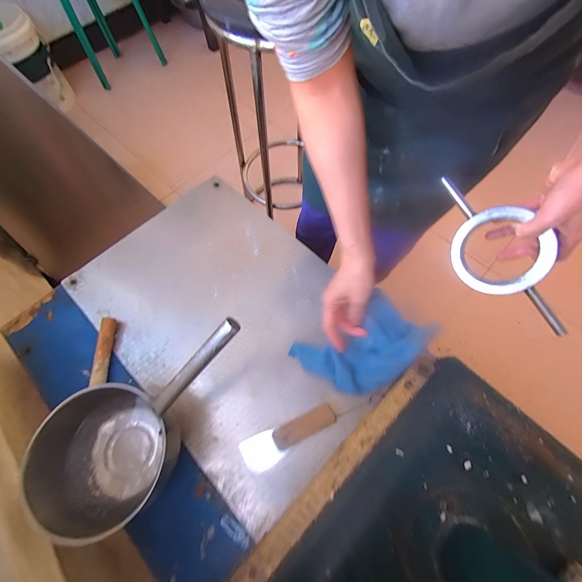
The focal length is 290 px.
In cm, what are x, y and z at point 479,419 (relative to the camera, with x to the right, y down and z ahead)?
(25.4, 17.3, 39.0)

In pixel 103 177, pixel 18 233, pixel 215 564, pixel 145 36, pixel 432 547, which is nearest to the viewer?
pixel 432 547

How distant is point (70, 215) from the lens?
123.0 centimetres

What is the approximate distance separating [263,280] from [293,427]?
0.247 metres

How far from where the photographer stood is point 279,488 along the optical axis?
405 mm

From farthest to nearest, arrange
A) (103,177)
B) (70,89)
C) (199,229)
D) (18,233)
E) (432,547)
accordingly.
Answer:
(70,89) > (103,177) > (18,233) > (199,229) > (432,547)

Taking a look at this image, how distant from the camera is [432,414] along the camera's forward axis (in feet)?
1.315

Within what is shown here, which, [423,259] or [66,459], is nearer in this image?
[66,459]

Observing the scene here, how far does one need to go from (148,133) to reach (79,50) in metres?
0.465

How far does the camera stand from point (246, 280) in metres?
0.527

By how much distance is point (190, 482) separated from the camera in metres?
0.407

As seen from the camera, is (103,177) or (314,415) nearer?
(314,415)

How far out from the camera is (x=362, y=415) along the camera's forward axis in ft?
1.413

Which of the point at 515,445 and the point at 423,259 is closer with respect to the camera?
the point at 515,445

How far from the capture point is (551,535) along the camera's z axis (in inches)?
13.31

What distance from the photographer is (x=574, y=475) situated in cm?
36.7

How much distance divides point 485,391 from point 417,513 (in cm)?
18.6

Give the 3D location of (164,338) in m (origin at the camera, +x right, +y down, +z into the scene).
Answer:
(-0.214, 0.080, 0.488)

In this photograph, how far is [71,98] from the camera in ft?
4.528

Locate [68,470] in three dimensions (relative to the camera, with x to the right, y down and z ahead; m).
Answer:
(-0.297, 0.240, 0.386)

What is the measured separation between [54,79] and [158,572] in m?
1.881

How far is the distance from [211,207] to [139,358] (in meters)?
0.317

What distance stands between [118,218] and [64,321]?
1.002 meters
